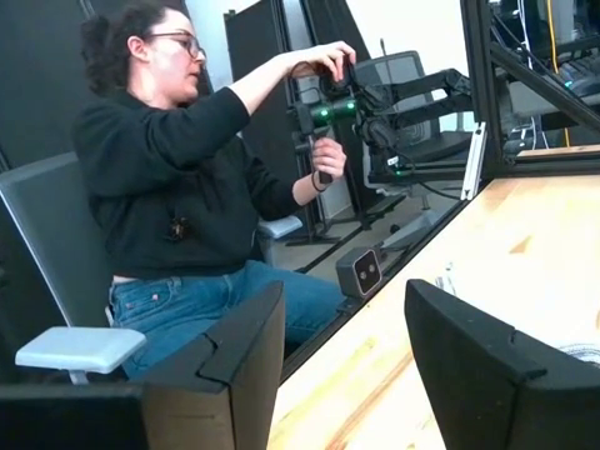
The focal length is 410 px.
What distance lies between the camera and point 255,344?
7.1cm

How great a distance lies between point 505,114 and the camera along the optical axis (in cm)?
72.0

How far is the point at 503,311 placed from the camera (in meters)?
0.377

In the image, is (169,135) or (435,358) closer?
(435,358)

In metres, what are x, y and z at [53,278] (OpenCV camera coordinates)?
(-0.434, 0.093, 0.716)

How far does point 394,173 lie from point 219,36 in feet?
7.228

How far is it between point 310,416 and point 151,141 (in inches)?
20.98

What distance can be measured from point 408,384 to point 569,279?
0.684 feet

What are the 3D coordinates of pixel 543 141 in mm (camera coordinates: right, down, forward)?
(499, -170, 818)

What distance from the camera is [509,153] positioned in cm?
73.6

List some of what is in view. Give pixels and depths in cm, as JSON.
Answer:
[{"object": "seated person", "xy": [193, 188], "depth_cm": 78.2}]

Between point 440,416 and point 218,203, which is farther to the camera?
point 218,203

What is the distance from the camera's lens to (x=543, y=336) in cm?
33.3

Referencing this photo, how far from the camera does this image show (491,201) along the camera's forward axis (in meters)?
0.636

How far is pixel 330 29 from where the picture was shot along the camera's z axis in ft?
8.830

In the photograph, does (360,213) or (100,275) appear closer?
(100,275)

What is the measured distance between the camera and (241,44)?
2628 mm

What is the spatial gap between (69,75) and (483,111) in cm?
189.3
